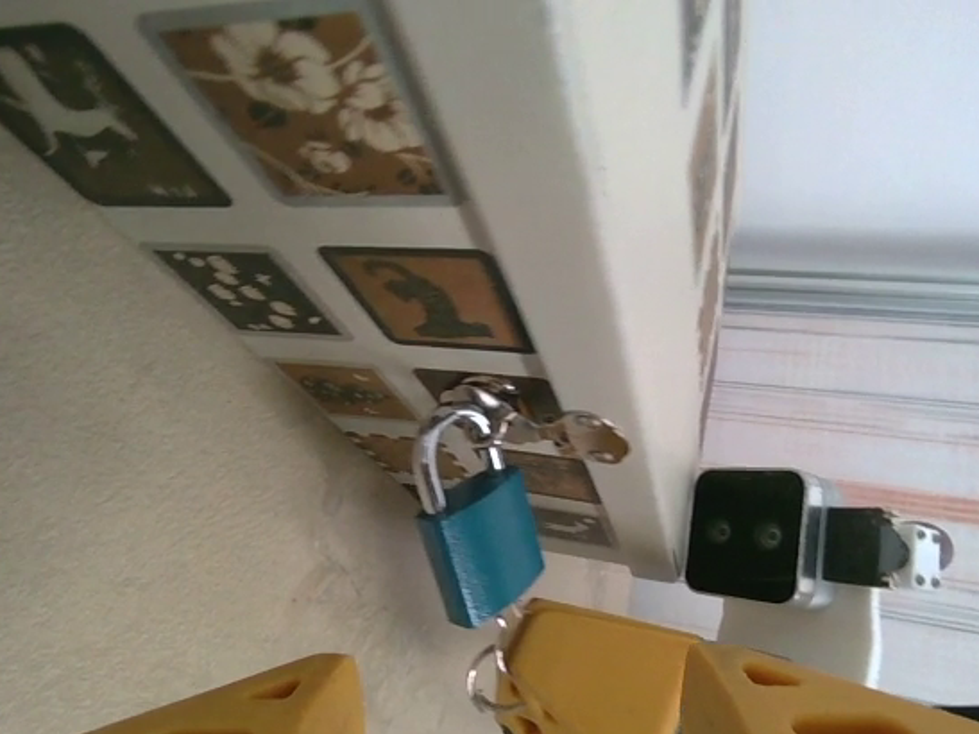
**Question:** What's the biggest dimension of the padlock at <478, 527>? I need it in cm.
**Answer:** 4.3 centimeters

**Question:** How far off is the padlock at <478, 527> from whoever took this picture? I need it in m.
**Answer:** 0.136 meters

